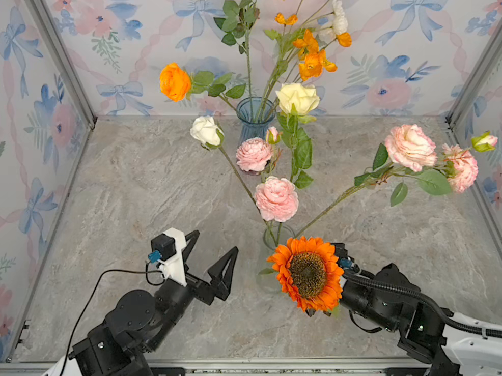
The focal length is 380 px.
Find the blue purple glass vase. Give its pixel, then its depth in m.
(254, 113), 0.992 m
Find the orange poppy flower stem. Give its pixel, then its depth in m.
(313, 60), 0.834 m
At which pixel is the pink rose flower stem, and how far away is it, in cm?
(238, 13), 88.0 cm
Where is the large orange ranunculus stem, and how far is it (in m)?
(176, 82), 0.719 m
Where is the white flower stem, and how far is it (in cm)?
(331, 15), 88.5 cm
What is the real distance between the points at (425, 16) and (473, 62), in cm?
23.7
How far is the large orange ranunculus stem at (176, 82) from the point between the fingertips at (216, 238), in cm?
30.1
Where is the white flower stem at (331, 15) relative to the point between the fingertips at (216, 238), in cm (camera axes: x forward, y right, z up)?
18.6, 25.0, 48.1
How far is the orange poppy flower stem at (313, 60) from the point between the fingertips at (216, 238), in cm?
43.5
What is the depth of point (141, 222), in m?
0.996
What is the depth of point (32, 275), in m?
0.957
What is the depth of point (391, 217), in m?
1.009
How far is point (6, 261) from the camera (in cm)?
84.9
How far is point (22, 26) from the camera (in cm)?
91.6
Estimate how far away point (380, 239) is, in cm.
97.0
